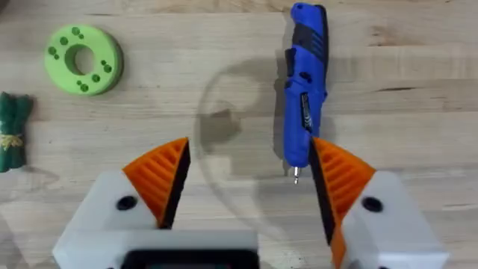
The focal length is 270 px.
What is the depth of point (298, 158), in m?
0.34
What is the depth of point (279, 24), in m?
0.36
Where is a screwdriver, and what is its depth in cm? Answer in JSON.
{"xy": [305, 89], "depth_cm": 33.2}
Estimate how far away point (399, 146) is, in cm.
38.7
